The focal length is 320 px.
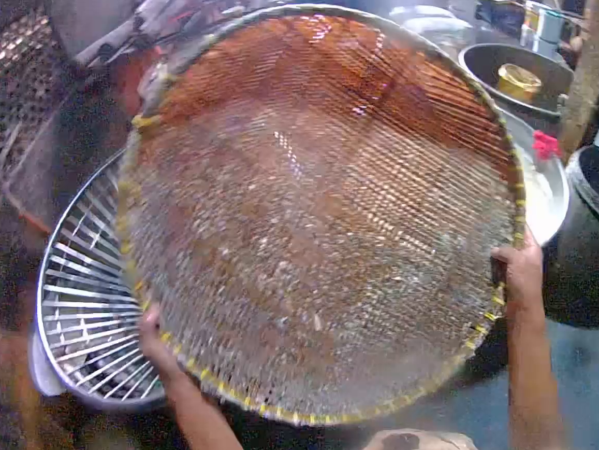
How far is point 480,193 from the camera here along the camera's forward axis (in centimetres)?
41.2

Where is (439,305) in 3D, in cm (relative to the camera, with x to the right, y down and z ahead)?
(19.7, 11.5, 41.4)

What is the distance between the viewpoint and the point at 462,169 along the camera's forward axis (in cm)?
42.3

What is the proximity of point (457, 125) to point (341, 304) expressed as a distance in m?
0.316

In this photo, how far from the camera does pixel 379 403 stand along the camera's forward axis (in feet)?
1.196

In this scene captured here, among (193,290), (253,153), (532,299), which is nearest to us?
(532,299)

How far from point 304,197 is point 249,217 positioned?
87mm

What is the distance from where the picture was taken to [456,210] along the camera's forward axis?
16.77 inches

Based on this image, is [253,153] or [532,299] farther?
[253,153]

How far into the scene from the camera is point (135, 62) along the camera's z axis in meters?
1.591

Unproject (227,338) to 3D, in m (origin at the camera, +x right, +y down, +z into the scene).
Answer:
(-0.102, 0.152, 0.409)

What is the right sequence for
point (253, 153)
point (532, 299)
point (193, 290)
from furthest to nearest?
point (253, 153) > point (193, 290) > point (532, 299)

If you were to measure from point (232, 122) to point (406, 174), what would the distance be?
10.71 inches

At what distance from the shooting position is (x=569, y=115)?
2.836ft

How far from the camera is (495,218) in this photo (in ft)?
1.298

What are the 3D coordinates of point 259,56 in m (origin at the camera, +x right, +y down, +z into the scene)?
(-0.068, -0.247, 0.424)

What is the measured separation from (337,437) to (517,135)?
1174 mm

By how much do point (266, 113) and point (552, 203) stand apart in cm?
97.4

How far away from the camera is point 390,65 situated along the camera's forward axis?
0.416m

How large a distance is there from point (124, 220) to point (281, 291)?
0.239 metres

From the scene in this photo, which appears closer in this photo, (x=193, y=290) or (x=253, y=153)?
(x=193, y=290)

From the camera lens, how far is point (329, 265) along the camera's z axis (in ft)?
1.519
